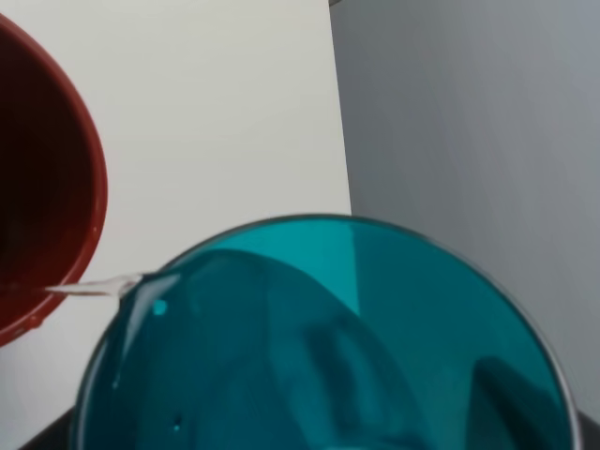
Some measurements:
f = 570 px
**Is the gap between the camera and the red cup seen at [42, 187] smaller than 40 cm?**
yes

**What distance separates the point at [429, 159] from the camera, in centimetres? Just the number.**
45.7

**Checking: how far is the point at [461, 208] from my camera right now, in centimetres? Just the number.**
44.5

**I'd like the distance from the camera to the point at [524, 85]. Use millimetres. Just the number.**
406

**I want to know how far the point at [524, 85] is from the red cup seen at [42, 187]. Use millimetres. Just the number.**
344

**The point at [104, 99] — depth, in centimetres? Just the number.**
25.5

